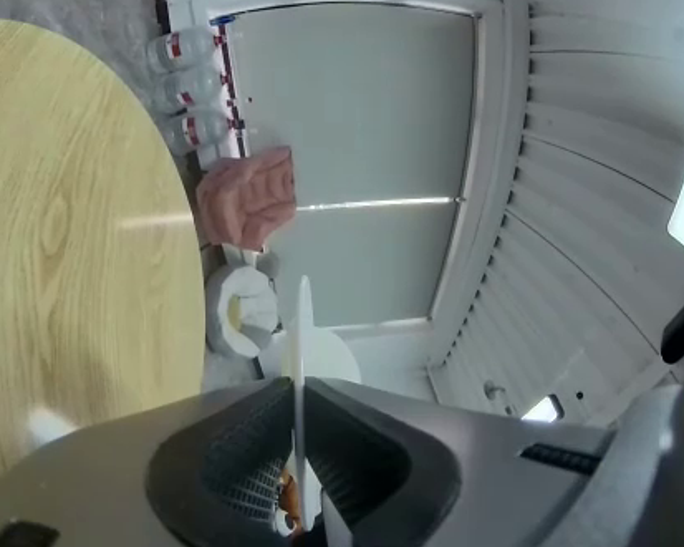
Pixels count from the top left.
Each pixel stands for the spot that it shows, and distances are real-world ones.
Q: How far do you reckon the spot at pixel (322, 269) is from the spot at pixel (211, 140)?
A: About 5.5 feet.
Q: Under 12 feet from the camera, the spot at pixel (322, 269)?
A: Yep.
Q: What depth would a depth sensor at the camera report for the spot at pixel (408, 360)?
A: About 11.9 feet.
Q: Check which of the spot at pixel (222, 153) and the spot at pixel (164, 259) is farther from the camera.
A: The spot at pixel (222, 153).
